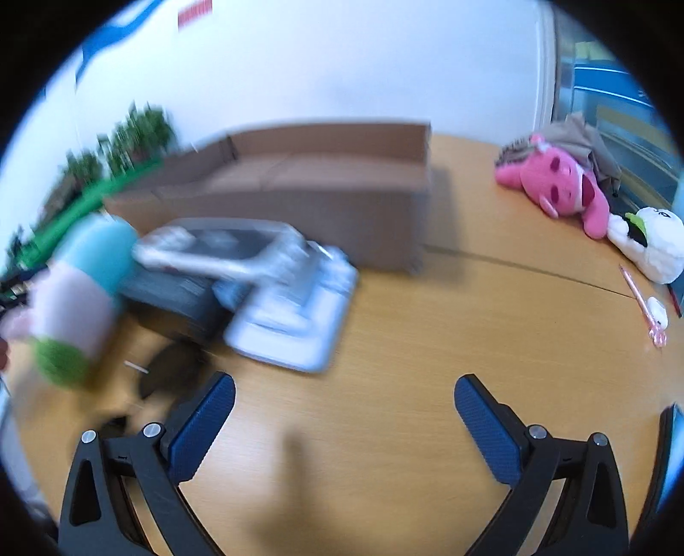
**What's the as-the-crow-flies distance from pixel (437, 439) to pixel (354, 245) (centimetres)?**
15.2 cm

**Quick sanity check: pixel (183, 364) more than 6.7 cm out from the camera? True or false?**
true

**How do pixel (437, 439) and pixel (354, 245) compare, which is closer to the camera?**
pixel (437, 439)

